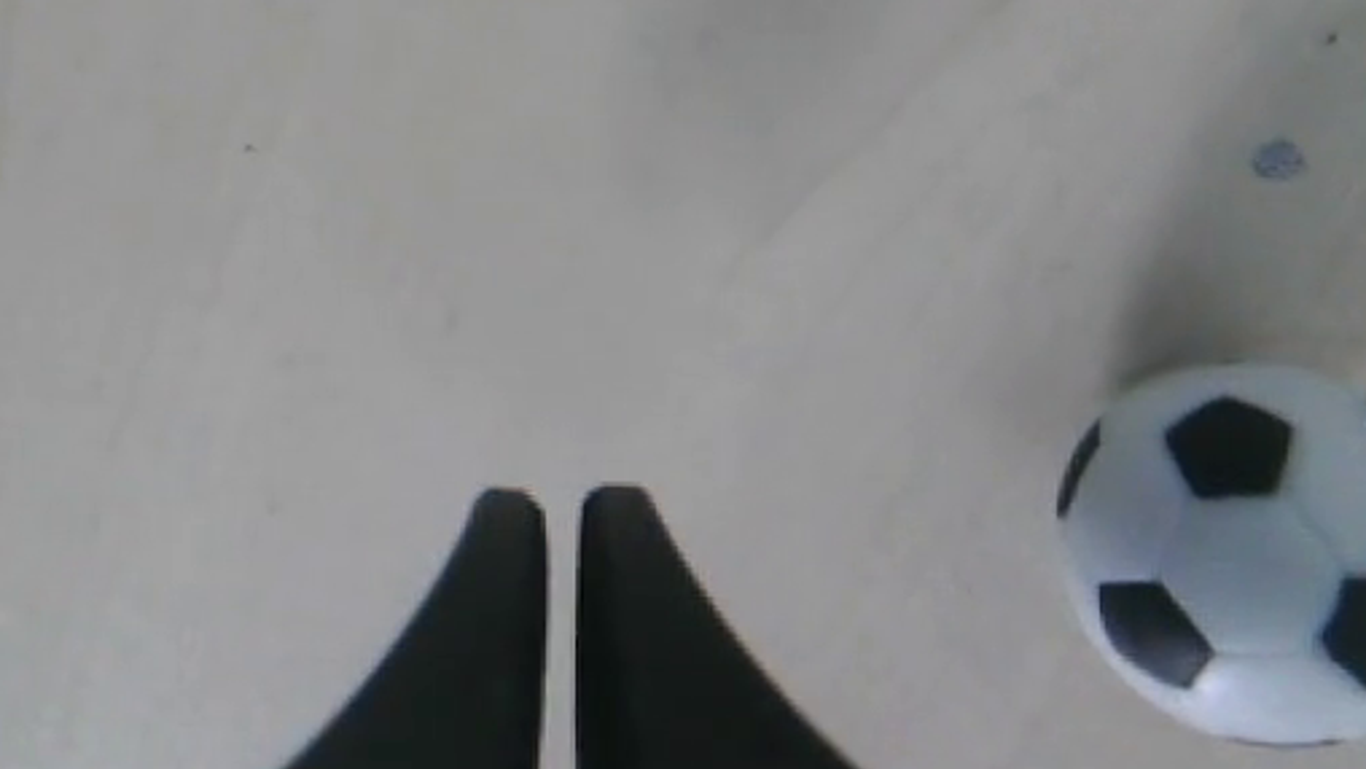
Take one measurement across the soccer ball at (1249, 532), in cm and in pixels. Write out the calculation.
Physical size ≈ 3.2 cm
Endpoints: (1249, 364), (1249, 740)
Size in the image = 740 − 364 = 376 px
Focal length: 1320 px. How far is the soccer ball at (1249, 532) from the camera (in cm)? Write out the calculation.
Depth = focal length × physical size ÷ size in the image = 1320 × 3.2 ÷ 376 = 11.2 cm
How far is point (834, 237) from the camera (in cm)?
13.3
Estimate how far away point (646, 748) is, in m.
0.076
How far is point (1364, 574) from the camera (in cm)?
10.8
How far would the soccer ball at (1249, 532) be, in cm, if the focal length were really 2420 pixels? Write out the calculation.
Depth = focal length × physical size ÷ size in the image = 2420 × 3.2 ÷ 376 = 20.6 cm
